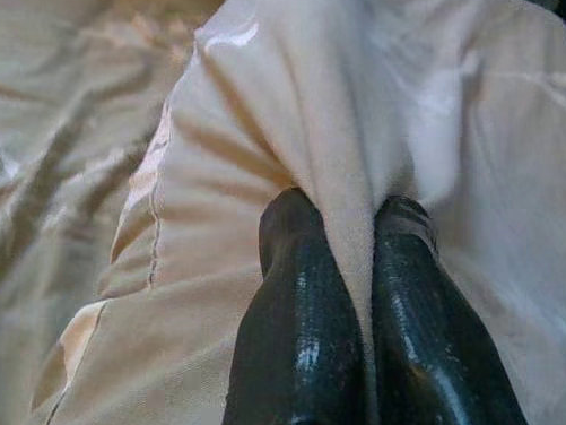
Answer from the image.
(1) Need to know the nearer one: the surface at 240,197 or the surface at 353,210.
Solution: Comparing the surface at 240,197 with the surface at 353,210, the nearer to the camera is the surface at 353,210.
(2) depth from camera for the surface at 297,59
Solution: The surface at 297,59 is at a depth of 11.8 cm.
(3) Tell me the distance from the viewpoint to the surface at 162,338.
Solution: The surface at 162,338 has a depth from the camera of 11.3 cm.
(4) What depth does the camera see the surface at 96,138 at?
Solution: The surface at 96,138 is at a depth of 37.9 cm.
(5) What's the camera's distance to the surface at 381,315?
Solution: Relative to the camera, the surface at 381,315 sits at a depth of 6.2 cm.
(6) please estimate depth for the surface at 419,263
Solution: From the lens, the surface at 419,263 is about 6.5 cm away.
